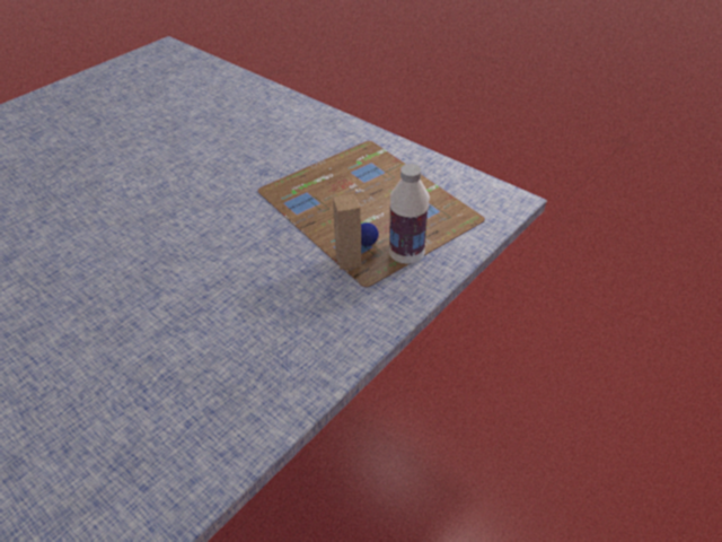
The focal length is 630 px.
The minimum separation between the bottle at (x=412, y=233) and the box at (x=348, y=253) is 5.1 centimetres.
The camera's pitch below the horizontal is 44 deg.
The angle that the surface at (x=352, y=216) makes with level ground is 90 deg.
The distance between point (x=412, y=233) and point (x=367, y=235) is 8.3 centimetres.
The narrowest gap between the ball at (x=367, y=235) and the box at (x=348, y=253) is 0.7 centimetres.
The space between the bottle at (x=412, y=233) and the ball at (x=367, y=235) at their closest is 1.9 centimetres.
